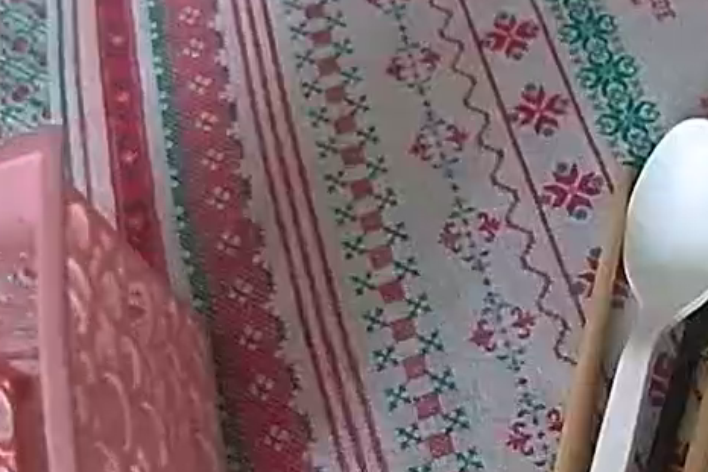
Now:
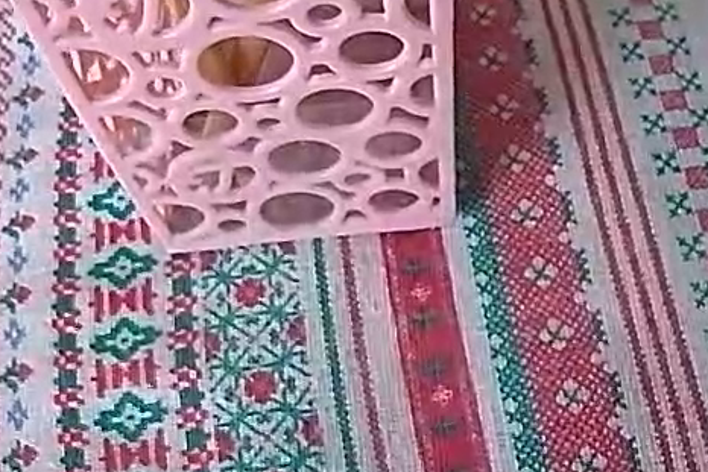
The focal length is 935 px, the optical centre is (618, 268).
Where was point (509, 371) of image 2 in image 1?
out of view
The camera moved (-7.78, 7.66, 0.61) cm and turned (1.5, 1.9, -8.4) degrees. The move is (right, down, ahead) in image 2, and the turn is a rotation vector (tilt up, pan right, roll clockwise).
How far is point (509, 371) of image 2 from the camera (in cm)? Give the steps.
In image 1: out of view, so can't triangulate
Estimated depth ≈ 19.8 cm
